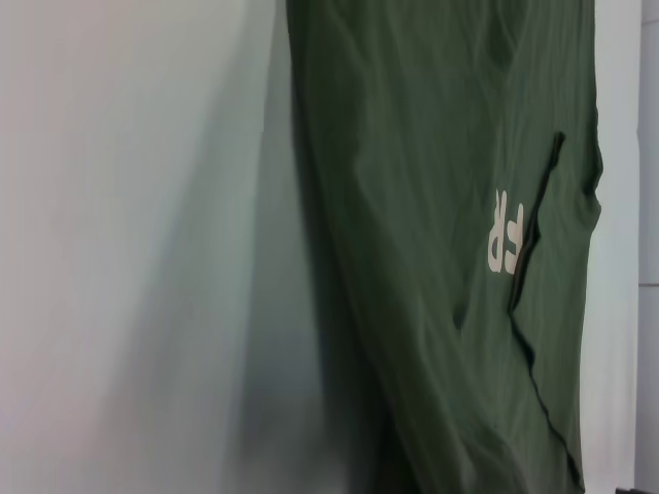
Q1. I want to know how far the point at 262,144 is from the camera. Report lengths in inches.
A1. Roughly 7.4 inches.

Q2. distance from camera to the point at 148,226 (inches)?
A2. I'd say 6.0 inches.

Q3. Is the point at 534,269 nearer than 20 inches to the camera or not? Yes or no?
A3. Yes.

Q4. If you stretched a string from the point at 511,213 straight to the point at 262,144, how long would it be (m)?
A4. Around 0.239 metres, point to point.

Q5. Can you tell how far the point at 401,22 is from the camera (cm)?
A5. About 25.7 centimetres.

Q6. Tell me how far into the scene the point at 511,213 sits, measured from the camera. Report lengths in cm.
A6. I'd estimate 38.7 centimetres.

